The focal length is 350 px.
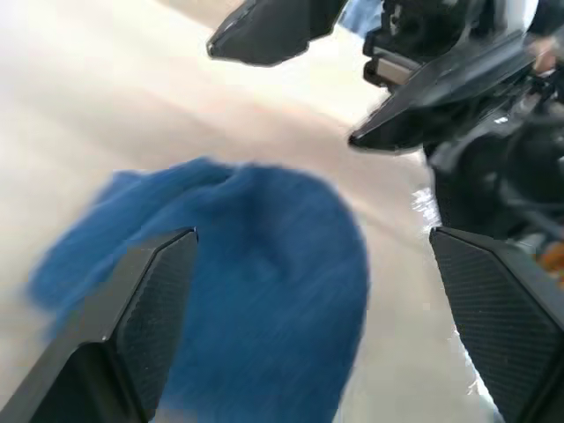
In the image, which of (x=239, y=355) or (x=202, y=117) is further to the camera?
(x=202, y=117)

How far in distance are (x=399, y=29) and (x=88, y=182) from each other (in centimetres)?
14.1

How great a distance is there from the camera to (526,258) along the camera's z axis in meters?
0.072

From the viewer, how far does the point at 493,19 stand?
120 mm

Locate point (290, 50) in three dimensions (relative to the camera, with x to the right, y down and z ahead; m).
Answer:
(0.004, -0.071, 0.152)

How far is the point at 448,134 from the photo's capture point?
0.416ft

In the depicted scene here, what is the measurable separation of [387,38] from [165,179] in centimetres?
11.2

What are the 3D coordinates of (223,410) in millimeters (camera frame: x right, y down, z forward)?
(-17, 57, 99)

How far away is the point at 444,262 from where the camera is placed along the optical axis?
0.320ft

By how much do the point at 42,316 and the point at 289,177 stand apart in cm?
10.1

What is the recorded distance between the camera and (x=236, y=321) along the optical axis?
11.5 centimetres

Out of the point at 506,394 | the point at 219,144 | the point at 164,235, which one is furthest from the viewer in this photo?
the point at 219,144

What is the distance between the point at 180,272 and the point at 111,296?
0.079 ft

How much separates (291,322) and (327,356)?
17 millimetres

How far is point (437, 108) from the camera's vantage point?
113 mm

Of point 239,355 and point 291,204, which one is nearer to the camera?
point 239,355

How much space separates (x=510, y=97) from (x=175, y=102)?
173 millimetres

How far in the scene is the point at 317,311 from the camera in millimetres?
125

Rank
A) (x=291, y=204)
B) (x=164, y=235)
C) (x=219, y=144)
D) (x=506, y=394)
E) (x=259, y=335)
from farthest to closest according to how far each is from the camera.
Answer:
(x=219, y=144)
(x=291, y=204)
(x=259, y=335)
(x=164, y=235)
(x=506, y=394)

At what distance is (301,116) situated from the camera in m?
0.272

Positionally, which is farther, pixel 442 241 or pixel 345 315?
pixel 345 315

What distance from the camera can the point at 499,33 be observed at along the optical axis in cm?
12.1

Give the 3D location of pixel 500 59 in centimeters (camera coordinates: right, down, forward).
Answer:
(7.3, -5.1, 11.4)
